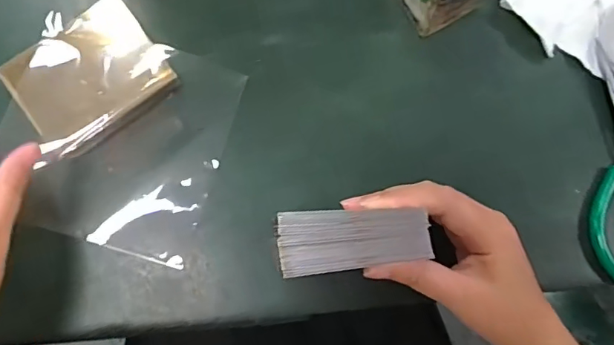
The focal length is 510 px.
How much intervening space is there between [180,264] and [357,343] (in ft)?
0.68

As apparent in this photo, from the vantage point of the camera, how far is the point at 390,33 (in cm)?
40.4

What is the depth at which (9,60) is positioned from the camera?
0.34 m

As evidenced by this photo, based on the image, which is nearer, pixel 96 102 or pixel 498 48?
pixel 96 102

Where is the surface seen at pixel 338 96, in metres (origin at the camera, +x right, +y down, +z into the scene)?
(0.024, -0.059, 0.397)

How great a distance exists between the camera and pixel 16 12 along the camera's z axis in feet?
1.17

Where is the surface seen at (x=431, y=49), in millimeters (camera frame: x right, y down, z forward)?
(95, -96, 401)

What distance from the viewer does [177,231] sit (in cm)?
35.7

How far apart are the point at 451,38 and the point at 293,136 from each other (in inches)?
5.62

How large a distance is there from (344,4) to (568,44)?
178 millimetres

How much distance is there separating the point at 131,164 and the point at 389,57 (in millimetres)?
215

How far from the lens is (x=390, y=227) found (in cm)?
27.2

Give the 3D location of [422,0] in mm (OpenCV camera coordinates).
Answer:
(83, -126, 379)

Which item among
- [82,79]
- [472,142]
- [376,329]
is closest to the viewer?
[82,79]

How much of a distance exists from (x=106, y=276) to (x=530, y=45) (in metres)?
0.36

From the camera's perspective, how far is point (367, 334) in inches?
19.10

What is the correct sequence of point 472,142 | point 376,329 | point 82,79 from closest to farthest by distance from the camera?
point 82,79
point 472,142
point 376,329

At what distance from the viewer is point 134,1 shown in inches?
14.90

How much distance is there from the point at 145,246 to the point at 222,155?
0.09 meters

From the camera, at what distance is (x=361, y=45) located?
402 millimetres

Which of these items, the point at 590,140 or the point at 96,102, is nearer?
the point at 96,102

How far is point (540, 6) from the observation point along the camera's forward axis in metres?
0.40
